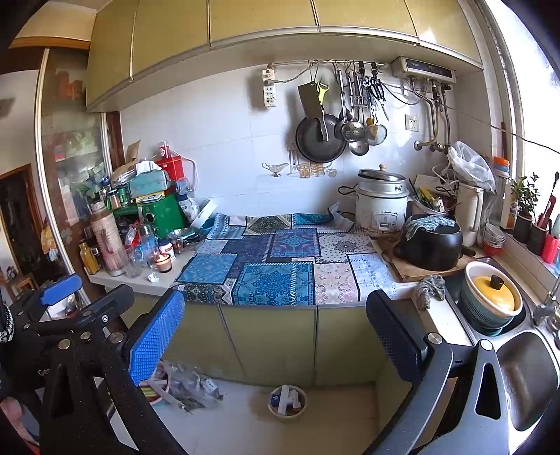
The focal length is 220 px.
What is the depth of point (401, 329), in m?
0.078
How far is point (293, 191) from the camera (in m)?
1.066
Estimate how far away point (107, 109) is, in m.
0.815
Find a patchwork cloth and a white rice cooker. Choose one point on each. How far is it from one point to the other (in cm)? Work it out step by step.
Patchwork cloth: pixel (282, 283), depth ≈ 67.0 cm
White rice cooker: pixel (382, 191), depth ≈ 76.6 cm
Difference across the image ≈ 51.0 cm
Depth difference = 76.6 − 67.0 = 9.6 cm
Distance = √(difference across the image² + depth difference²) = √(51.0² + 9.6²) = 51.9 cm
